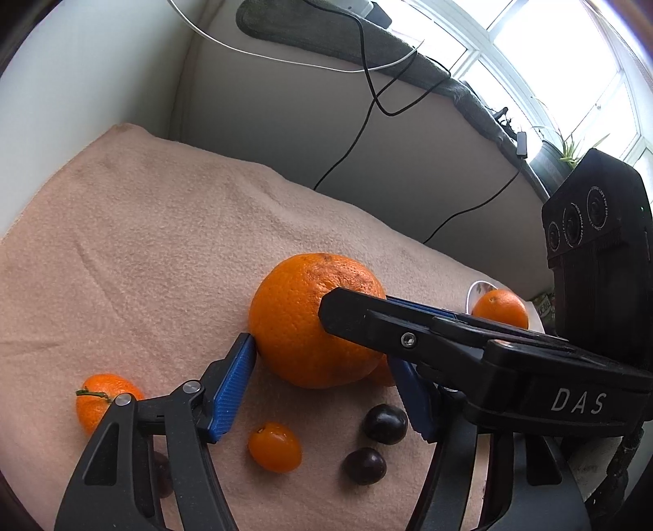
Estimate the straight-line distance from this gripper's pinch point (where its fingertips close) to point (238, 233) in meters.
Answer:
0.092

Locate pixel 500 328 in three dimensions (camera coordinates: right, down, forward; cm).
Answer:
(5.9, 1.8, 6.6)

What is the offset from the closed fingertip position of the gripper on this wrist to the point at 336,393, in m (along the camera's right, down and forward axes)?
(0.009, 0.039, 0.010)

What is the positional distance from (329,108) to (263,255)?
0.240 metres

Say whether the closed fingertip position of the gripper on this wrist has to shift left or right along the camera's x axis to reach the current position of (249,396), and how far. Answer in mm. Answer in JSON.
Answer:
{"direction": "left", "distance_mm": 38}

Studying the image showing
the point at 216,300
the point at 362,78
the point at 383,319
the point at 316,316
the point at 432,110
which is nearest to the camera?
the point at 383,319

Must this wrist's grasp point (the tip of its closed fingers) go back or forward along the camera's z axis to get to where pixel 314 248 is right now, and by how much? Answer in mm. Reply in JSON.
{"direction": "forward", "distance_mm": 66}

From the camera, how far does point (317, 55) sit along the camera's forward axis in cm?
22.6

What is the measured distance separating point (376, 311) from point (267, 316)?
4.8cm

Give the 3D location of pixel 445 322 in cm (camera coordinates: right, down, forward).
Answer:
(3.7, 1.5, 6.8)

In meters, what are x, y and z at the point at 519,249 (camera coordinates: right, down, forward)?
(0.504, -0.058, 0.495)

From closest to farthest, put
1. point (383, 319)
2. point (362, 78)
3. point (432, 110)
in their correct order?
point (383, 319), point (362, 78), point (432, 110)

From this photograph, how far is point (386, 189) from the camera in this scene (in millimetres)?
379

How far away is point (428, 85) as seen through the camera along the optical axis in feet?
0.797

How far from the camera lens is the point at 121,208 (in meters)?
0.128

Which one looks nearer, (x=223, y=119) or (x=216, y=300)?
(x=216, y=300)

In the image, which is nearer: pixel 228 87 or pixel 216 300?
pixel 216 300

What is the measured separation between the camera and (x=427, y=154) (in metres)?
0.327

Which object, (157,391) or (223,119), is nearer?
(157,391)

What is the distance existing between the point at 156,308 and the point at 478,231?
545mm

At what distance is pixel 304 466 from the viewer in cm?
10.6

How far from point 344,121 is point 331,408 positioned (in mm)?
328

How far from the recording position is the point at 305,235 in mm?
197

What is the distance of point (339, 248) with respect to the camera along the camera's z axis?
208 millimetres

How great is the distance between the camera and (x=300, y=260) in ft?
0.399

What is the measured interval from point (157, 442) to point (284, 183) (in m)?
0.221

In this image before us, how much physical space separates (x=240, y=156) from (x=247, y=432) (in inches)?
14.07
